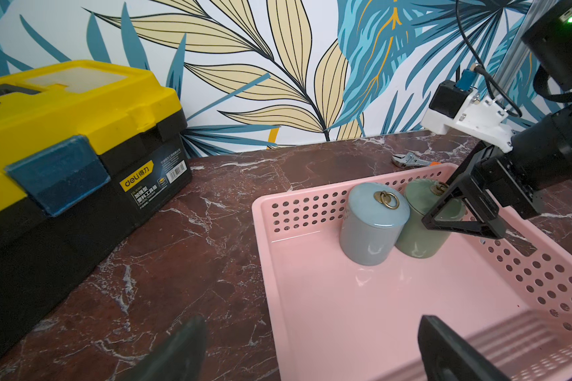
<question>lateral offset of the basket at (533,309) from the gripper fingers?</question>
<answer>right 28.8 cm</answer>
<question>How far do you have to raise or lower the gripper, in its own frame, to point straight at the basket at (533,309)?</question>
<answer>down 16.4 cm</answer>
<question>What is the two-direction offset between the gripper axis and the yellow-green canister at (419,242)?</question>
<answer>right 15.3 cm; down 10.6 cm</answer>
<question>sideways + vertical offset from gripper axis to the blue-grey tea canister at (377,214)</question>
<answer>right 8.0 cm; down 5.1 cm</answer>
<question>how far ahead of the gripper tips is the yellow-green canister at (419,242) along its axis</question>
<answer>19.3 cm</answer>
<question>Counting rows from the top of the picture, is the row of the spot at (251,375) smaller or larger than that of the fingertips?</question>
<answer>larger</answer>
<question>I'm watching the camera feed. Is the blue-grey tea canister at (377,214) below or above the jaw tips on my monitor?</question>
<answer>above</answer>
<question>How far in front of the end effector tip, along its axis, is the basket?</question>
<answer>13.5 cm</answer>
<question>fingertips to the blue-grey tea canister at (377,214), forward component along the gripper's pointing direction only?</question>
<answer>17.2 cm</answer>
